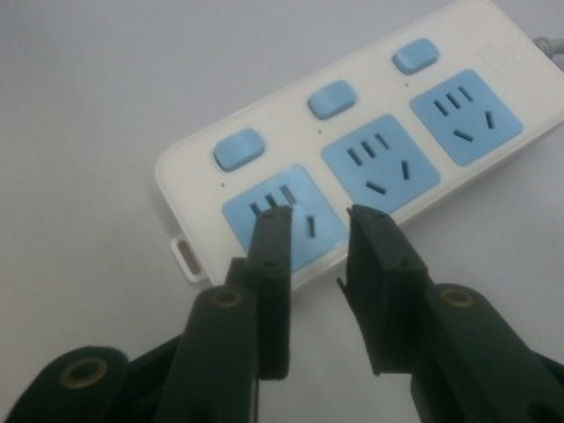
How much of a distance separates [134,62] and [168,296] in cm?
11.8

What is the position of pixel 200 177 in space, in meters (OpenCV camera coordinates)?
(-0.030, -0.013, 0.142)

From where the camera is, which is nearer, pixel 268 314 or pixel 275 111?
pixel 268 314

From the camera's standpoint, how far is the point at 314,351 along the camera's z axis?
15.2 centimetres

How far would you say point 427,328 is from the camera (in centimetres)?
6.8

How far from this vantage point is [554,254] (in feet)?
0.546

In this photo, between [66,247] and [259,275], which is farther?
[66,247]

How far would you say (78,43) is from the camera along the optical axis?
194mm

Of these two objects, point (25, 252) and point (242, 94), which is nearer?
point (25, 252)

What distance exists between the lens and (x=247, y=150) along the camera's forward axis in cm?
14.5

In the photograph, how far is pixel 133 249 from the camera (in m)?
0.163

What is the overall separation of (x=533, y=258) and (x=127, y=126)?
0.193 meters

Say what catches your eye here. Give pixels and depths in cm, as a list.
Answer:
- power strip [372,166]: 14.4 cm

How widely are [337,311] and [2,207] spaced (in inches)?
5.94

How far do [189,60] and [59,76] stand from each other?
2.51 inches

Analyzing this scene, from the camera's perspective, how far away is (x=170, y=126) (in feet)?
0.594

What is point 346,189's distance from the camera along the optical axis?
141 millimetres

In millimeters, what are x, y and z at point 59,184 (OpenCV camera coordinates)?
(-99, -12, 171)
